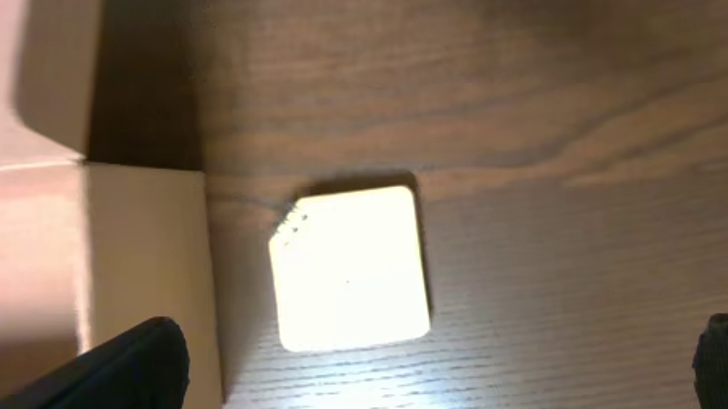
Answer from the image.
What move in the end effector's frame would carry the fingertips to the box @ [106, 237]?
13.3cm to the left, then 4.3cm down, then 10.6cm forward.
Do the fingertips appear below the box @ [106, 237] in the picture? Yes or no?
Yes.
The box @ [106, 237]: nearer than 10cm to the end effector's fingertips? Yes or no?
No.
